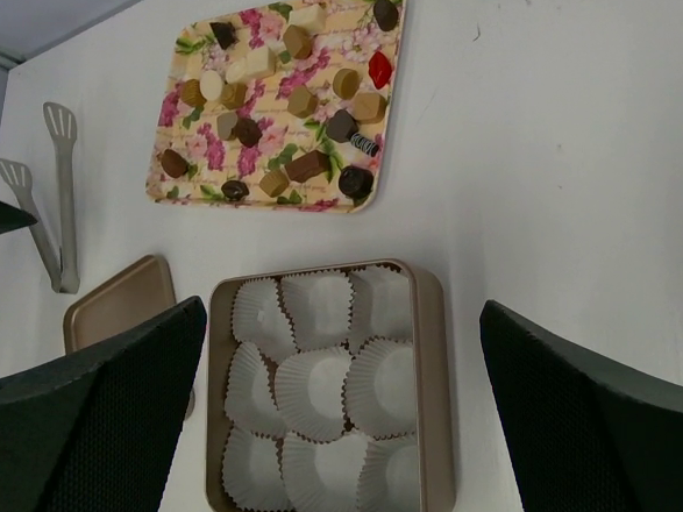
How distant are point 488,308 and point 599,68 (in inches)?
9.88

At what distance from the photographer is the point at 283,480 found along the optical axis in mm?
346

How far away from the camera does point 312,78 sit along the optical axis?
427 millimetres

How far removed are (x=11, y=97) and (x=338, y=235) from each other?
0.722 metres

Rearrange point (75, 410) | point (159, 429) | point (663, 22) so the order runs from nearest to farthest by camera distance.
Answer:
point (75, 410), point (159, 429), point (663, 22)

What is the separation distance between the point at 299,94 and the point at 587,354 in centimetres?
36.8

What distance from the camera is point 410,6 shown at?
0.390 m

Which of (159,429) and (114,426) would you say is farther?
(159,429)

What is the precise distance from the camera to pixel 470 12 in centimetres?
35.9

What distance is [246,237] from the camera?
17.54 inches

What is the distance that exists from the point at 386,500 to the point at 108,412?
28.5cm

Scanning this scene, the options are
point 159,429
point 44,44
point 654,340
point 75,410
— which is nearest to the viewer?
point 75,410

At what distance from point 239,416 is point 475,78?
330mm

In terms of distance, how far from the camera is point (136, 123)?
57.1 centimetres

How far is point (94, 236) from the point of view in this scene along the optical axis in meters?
0.579

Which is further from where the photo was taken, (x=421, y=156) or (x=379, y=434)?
(x=421, y=156)

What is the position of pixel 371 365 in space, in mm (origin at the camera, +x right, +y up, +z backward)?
(23, -83, -343)

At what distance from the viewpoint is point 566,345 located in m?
0.102

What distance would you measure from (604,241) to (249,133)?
320mm

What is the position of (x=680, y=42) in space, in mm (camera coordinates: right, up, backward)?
(215, 135, -281)

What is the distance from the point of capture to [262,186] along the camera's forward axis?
16.63 inches

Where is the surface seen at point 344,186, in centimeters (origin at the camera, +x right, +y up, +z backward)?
(0.3, 5.7, -37.6)

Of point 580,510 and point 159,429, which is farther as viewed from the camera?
point 159,429
